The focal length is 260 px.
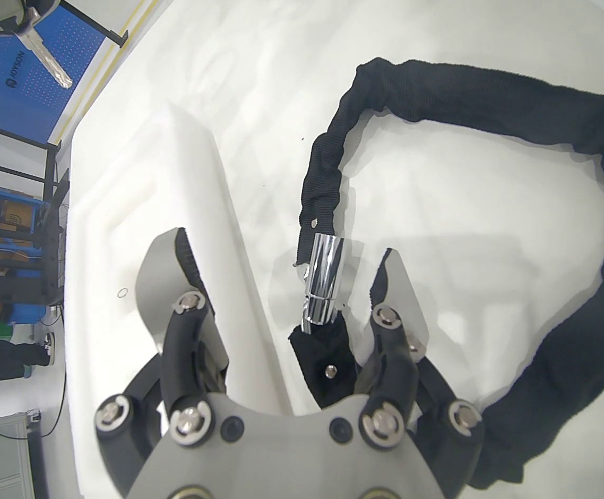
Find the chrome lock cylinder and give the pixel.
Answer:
(324, 280)

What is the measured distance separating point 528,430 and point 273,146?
0.230 meters

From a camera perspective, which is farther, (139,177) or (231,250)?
(139,177)

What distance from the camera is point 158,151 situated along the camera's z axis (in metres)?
0.230

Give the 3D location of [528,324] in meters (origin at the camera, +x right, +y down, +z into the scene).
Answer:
(0.107, 0.035, 0.118)

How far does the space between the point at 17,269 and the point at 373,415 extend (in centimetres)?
273.2

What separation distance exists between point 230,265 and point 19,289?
2.283m

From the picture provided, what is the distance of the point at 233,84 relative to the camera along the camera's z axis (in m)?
0.257

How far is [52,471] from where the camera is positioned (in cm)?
162.7

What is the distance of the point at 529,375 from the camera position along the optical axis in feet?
0.350

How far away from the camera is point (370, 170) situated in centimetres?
16.9

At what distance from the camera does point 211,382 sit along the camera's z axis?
0.076 metres

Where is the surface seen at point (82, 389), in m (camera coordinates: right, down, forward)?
(-0.209, 0.134, 0.219)

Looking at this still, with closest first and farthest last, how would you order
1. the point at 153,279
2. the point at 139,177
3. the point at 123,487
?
the point at 123,487 → the point at 153,279 → the point at 139,177

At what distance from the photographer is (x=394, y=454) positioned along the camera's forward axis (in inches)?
2.18

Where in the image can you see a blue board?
(17, 74)

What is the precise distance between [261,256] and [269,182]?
6.2 centimetres

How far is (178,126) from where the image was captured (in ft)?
0.719

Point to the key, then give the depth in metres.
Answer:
(44, 57), 0.127 metres

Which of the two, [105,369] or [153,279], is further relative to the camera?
[105,369]
